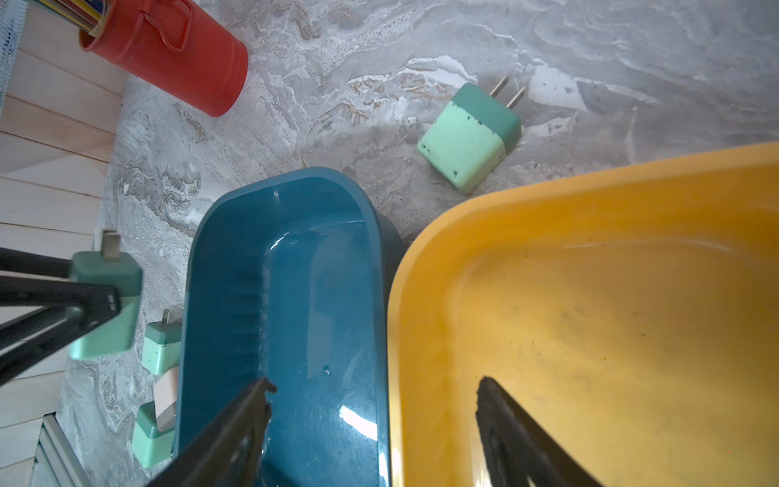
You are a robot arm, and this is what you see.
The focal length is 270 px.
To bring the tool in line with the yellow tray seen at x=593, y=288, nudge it right.
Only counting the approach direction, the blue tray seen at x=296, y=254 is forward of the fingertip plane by 150 mm.
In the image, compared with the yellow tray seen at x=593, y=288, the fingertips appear lower.
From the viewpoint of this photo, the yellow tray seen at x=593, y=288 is 139 mm away.
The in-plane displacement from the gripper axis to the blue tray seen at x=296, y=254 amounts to 75 mm to the left and 31 mm down.
